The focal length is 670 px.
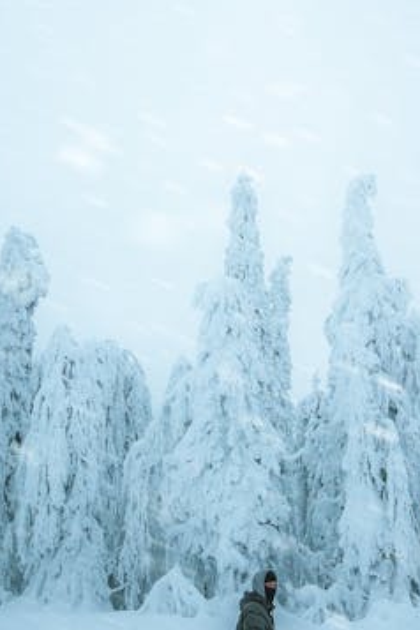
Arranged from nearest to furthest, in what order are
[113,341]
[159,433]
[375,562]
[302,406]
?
[375,562]
[159,433]
[113,341]
[302,406]

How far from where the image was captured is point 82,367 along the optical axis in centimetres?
2219

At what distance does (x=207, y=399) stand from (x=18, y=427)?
9.60 metres

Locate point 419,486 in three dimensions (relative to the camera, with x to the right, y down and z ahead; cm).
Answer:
(557, 443, 1862)

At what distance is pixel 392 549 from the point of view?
17.2 m

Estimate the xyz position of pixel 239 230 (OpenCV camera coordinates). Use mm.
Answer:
(925, -2665, 20975)

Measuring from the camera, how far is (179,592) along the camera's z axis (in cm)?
1682

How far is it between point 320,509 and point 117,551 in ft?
20.9

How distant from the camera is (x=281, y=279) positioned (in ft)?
100

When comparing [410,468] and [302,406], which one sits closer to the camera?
[410,468]

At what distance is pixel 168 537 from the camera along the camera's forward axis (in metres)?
19.4

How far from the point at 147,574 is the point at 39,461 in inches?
179

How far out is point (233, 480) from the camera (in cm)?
1772

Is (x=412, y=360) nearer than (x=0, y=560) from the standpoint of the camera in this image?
Yes

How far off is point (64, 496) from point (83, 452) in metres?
1.30

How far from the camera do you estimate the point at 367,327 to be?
18.2 metres

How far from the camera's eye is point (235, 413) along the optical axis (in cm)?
1779

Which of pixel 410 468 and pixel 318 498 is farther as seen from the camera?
pixel 318 498

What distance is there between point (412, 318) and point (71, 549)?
11.9 metres

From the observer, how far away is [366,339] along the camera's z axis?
1824 centimetres

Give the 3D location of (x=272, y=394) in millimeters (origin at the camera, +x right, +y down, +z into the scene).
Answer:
(1989, 2377, 21676)

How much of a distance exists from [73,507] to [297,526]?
22.3ft

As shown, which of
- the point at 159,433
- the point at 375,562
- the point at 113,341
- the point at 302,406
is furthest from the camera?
the point at 302,406
